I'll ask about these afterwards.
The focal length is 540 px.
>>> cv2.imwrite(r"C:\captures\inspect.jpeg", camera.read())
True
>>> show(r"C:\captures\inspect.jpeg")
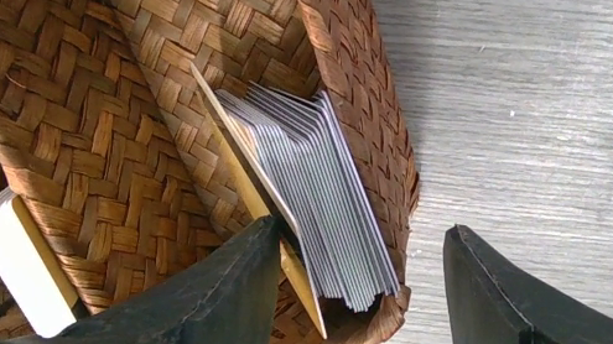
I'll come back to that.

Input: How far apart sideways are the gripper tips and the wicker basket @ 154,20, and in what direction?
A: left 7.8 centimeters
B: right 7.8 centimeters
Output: A
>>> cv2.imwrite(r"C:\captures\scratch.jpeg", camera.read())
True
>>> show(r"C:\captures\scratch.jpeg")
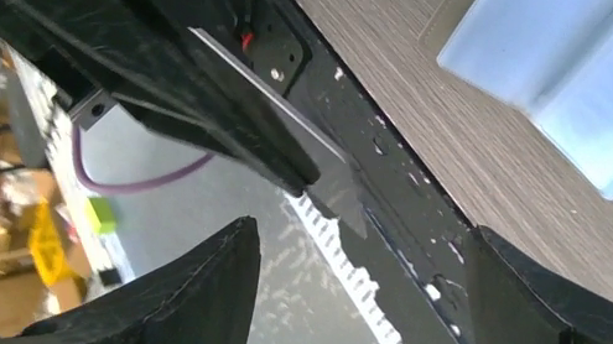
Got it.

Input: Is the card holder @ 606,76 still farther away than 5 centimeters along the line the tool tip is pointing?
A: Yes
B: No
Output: A
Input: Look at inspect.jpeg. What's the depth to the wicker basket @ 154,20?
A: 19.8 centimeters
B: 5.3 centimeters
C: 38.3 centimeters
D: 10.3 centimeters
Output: A
